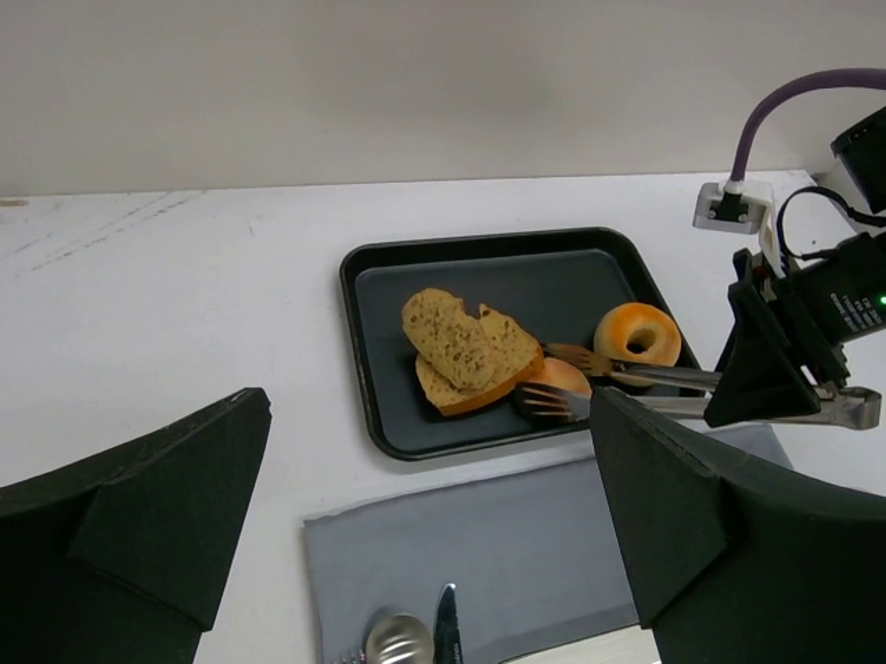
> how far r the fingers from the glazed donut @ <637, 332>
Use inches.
17.7
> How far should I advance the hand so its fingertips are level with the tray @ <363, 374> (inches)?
8.1
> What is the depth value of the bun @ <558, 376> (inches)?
19.8
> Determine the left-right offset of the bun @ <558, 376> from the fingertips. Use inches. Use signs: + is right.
+4.3
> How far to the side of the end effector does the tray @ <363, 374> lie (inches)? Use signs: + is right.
-2.7
